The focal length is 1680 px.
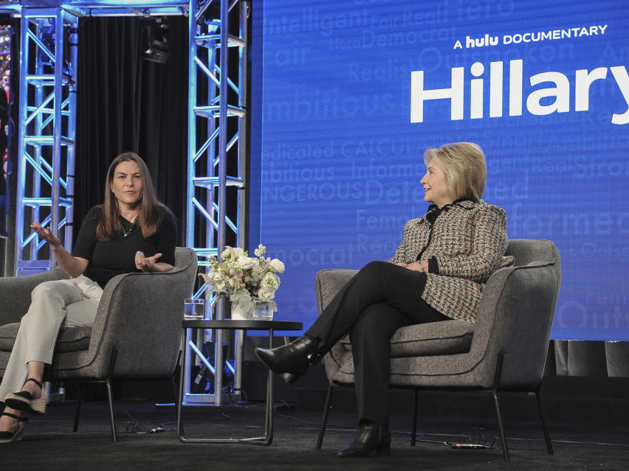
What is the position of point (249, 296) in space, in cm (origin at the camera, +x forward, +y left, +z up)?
(621, 24, -23)

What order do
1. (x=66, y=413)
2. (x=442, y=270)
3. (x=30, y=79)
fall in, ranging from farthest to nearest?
1. (x=30, y=79)
2. (x=66, y=413)
3. (x=442, y=270)

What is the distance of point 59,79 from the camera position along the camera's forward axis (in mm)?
10493

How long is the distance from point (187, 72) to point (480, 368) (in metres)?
6.95

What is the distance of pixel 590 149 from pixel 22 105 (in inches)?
147

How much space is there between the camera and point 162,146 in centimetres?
1184

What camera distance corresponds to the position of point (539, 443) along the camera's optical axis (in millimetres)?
6351

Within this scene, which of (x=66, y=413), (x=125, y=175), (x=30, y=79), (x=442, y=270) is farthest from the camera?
(x=30, y=79)

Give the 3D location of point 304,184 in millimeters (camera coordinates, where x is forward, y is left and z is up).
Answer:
(10336, 61, 313)

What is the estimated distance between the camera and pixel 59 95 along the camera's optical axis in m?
10.4

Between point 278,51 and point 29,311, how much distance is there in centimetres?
480

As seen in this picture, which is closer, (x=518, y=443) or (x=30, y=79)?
(x=518, y=443)

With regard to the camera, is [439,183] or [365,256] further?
[365,256]

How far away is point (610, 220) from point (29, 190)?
4.91 meters

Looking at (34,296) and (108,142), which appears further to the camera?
(108,142)

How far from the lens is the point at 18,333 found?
615 cm

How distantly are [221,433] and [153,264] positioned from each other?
2.57ft

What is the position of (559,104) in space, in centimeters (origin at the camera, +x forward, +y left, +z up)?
(911, -133, 71)

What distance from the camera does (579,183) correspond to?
8952mm

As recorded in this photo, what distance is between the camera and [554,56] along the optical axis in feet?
30.1

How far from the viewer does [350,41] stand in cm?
1023

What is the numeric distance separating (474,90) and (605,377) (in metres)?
1.80

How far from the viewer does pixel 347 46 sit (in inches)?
403
